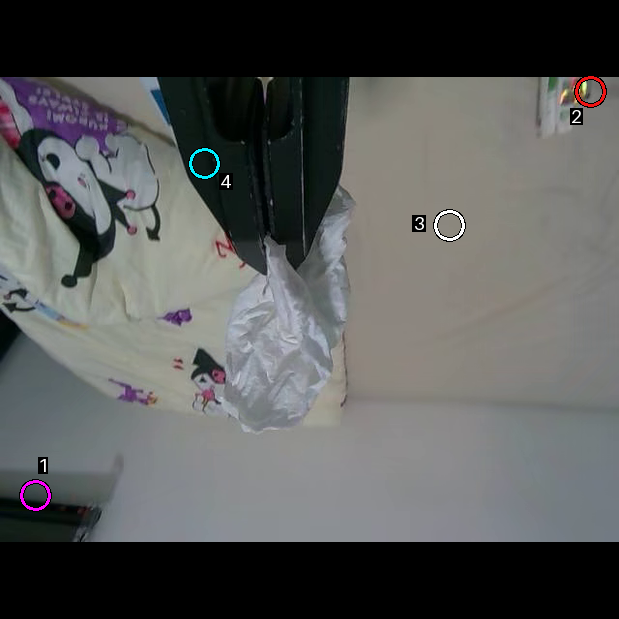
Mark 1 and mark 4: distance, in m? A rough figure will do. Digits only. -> 1.23
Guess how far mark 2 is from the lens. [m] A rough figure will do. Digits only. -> 0.40
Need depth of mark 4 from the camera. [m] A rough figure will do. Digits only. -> 0.07
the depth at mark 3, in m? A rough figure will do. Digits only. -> 0.56
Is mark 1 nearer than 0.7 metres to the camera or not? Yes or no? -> no
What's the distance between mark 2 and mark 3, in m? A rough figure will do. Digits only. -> 0.21
